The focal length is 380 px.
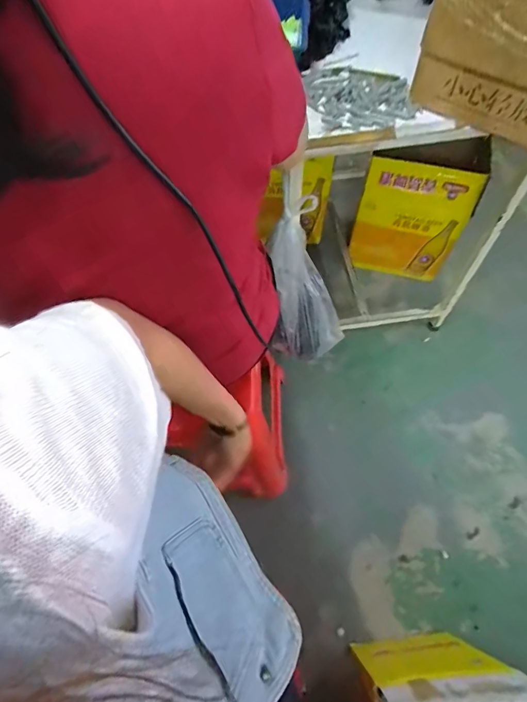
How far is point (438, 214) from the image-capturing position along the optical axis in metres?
1.07

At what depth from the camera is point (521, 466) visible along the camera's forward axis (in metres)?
1.03

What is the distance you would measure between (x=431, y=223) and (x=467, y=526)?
32.89 inches

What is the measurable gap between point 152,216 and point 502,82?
515 millimetres

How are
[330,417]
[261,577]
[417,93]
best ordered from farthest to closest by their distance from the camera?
[330,417]
[417,93]
[261,577]

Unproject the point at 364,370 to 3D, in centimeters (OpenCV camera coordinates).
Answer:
(31.9, 6.1, 120.9)

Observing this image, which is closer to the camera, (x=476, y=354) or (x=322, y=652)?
(x=322, y=652)

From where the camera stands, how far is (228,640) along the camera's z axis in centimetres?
31.0

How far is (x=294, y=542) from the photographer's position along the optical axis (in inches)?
39.97

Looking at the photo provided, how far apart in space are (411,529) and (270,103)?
3.429 feet

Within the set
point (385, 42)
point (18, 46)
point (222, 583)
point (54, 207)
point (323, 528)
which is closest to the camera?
point (18, 46)

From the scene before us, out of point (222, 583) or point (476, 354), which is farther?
point (476, 354)

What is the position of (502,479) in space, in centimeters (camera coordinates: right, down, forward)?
(64.8, 34.7, 103.6)

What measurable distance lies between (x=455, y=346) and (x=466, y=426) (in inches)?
9.24

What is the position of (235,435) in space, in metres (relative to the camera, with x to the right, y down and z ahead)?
(-0.038, 0.115, 0.519)

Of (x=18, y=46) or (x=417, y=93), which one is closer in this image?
(x=18, y=46)

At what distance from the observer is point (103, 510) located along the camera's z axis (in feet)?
0.38

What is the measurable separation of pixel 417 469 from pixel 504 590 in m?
0.34

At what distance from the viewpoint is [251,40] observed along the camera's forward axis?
27.9 cm

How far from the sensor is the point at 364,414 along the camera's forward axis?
115.4 centimetres

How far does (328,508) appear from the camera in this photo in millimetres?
1045

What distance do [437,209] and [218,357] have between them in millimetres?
865

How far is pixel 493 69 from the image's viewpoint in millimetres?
502
